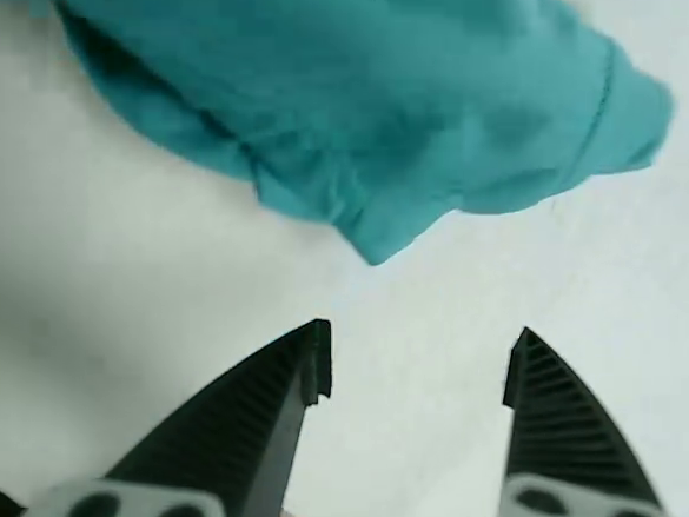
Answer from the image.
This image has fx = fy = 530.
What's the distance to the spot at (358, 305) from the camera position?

The camera is 20 cm from the spot at (358, 305).

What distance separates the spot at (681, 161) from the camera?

That's 18 cm.

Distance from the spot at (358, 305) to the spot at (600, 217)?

Close to 9 cm.

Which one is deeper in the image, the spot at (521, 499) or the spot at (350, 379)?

The more distant is the spot at (350, 379).

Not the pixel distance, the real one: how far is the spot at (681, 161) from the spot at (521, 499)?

15 cm

